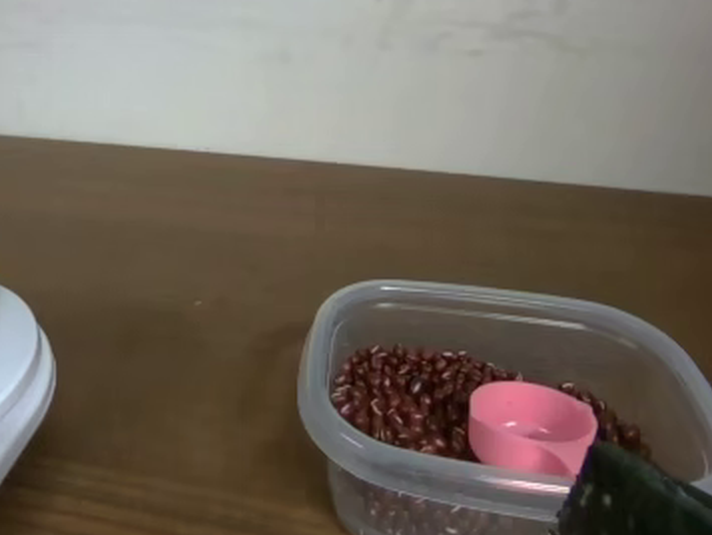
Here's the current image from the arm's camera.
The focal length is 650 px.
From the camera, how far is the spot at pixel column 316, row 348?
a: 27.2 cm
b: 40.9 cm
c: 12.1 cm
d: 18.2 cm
a: 27.2 cm
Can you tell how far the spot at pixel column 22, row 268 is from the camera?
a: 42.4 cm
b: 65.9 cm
a: 42.4 cm
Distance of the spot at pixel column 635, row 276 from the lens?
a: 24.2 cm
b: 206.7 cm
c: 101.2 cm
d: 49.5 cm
d: 49.5 cm
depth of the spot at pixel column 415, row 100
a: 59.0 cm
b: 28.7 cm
a: 59.0 cm
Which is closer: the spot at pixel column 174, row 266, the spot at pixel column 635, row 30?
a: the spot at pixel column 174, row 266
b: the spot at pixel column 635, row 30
a: the spot at pixel column 174, row 266
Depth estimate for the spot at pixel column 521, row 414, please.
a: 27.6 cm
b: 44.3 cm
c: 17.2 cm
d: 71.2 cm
a: 27.6 cm
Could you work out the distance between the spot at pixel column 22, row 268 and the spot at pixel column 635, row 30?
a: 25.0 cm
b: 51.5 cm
b: 51.5 cm
